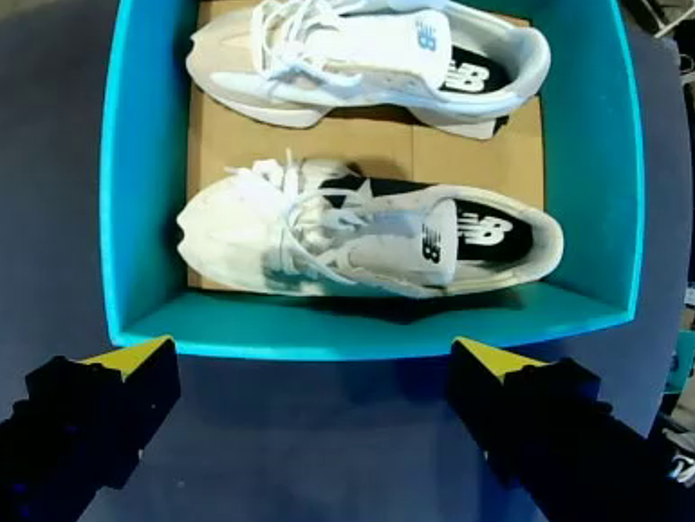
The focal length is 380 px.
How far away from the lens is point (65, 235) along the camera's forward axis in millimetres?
318

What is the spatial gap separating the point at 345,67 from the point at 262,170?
0.302 feet

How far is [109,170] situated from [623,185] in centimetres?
36.1

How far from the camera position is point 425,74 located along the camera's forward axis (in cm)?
23.0

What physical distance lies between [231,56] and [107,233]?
0.156 meters

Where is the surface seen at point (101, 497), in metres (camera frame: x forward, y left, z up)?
(0.370, 0.322, -0.347)

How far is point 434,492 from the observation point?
402mm

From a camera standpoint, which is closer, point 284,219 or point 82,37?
point 284,219

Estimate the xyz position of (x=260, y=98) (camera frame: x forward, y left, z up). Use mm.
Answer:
(267, 66, 124)

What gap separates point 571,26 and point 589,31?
30 mm

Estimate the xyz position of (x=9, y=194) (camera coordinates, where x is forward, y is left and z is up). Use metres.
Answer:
(0.303, 0.385, 0.061)

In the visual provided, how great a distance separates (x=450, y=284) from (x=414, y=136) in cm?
15.0

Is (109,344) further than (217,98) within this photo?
Yes

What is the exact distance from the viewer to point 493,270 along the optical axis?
28.6cm

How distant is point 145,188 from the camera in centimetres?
23.3

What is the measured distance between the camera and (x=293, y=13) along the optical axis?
0.222 metres

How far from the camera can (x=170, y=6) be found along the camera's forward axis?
22.7cm

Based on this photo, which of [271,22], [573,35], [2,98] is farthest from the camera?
[2,98]

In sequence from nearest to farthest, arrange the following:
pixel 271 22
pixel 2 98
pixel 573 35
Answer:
1. pixel 271 22
2. pixel 573 35
3. pixel 2 98

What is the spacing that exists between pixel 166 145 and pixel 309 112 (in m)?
0.121

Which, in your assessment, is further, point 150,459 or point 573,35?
point 150,459

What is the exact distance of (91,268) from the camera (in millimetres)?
326

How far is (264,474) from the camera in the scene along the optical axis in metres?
0.377
